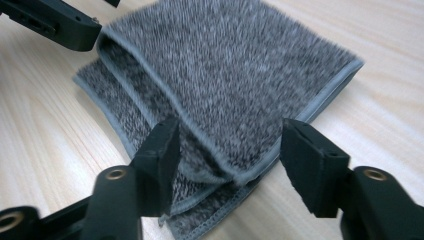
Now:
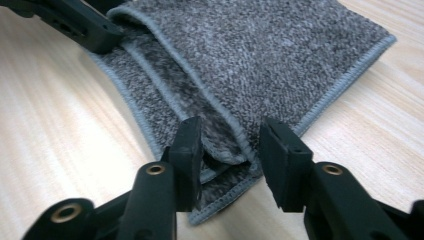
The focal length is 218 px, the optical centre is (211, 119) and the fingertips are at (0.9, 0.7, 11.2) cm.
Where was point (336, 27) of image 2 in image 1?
[307, 52]
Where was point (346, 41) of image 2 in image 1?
[317, 65]
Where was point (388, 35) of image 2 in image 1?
[355, 59]
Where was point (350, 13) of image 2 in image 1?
[320, 39]
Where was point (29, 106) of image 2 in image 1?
[21, 146]
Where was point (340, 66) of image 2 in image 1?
[313, 88]
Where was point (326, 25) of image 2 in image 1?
[298, 51]
